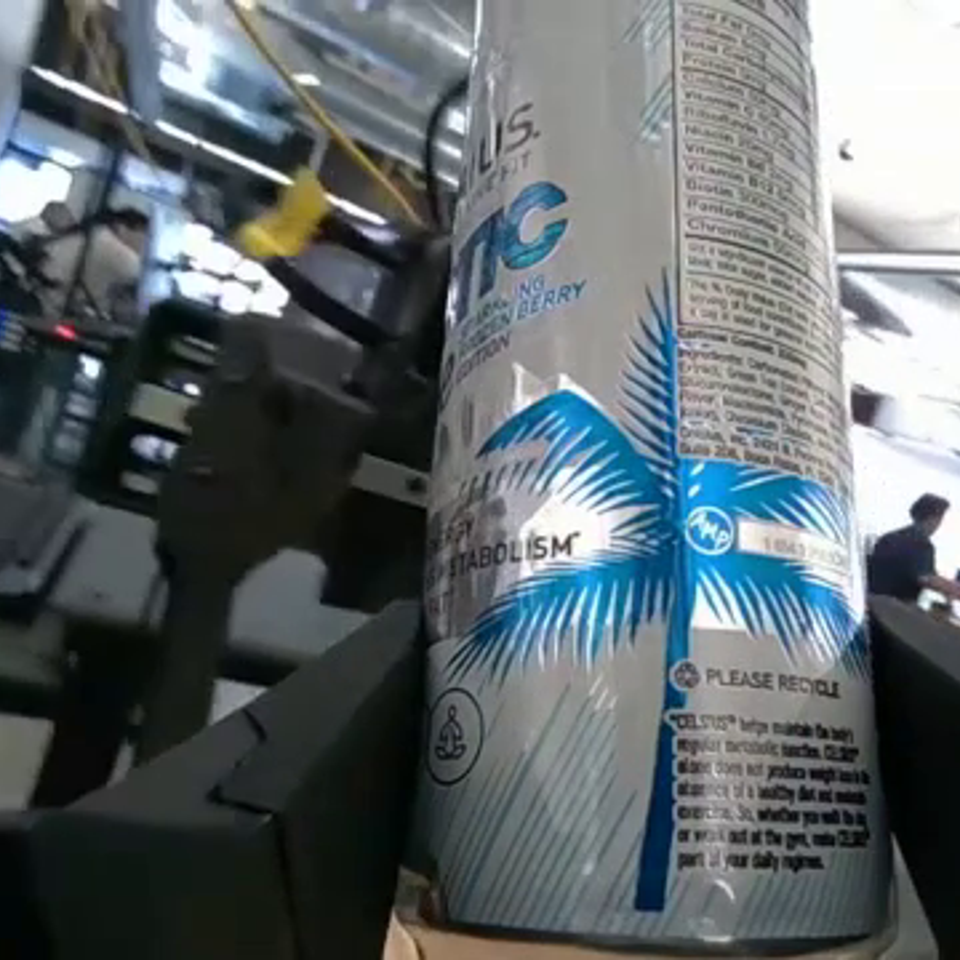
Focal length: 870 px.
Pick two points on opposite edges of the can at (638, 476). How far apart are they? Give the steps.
True size ≈ 4.7 cm
Edge pixels: (433, 476), (852, 476)
Apparent size = 852 - 433 = 419 px
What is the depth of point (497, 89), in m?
0.111
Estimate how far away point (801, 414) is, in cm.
9.2
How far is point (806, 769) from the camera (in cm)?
7.8
